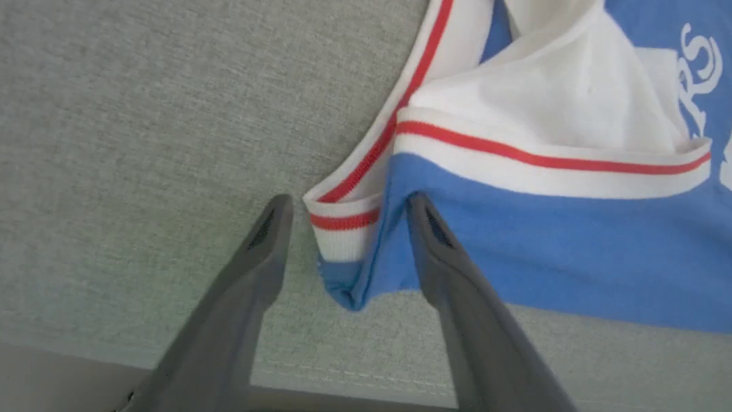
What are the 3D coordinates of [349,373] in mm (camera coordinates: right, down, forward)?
(-7, 69, 143)

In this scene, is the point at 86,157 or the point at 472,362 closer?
the point at 472,362

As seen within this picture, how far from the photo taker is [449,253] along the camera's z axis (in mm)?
85

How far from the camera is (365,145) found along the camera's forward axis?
11.8 centimetres

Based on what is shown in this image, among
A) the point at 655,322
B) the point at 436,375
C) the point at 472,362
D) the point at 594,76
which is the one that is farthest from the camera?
the point at 655,322

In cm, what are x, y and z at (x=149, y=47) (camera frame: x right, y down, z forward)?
(-6.6, -4.8, 9.3)

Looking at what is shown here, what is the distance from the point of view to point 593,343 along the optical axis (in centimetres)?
18.3

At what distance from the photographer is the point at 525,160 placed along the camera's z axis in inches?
5.00

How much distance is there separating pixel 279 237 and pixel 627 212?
0.162m

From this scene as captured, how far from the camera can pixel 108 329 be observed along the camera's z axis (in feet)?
0.347

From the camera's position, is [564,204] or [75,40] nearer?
[75,40]

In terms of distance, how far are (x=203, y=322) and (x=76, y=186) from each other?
0.227 feet

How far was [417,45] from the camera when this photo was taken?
4.69 inches

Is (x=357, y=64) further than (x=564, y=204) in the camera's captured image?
No

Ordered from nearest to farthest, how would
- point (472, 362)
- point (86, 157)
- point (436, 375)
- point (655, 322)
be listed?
point (472, 362), point (86, 157), point (436, 375), point (655, 322)

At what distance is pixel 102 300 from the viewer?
103 millimetres

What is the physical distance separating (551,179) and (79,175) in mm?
163

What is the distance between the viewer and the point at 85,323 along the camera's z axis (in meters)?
0.103

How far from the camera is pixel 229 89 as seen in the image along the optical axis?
0.335 ft

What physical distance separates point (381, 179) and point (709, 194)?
17.1 centimetres

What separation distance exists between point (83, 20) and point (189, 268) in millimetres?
83

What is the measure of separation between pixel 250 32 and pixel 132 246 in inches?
3.12

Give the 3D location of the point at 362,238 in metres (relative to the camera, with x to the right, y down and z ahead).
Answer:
(-0.001, 0.010, 0.112)
